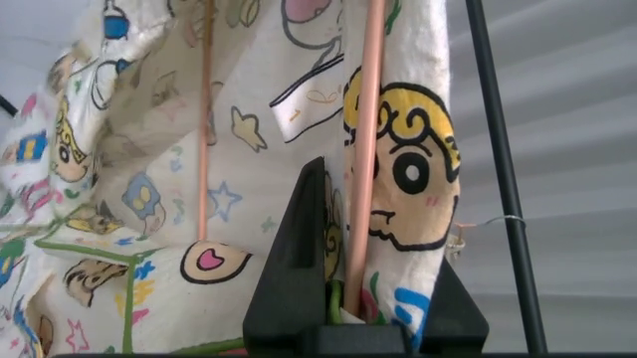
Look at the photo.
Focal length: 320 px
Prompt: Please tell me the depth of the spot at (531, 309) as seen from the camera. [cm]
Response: 53.7 centimeters or so.

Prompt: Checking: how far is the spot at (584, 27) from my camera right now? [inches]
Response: About 37.7 inches from the camera.

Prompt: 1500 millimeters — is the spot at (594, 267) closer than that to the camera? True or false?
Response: True.

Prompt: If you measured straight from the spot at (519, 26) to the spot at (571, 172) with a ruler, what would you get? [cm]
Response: The distance is about 51.5 centimeters.

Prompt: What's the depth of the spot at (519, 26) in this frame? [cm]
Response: Its depth is about 106.1 centimeters.

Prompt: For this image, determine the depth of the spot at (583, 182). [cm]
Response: The spot at (583, 182) sits about 91.3 centimeters away.

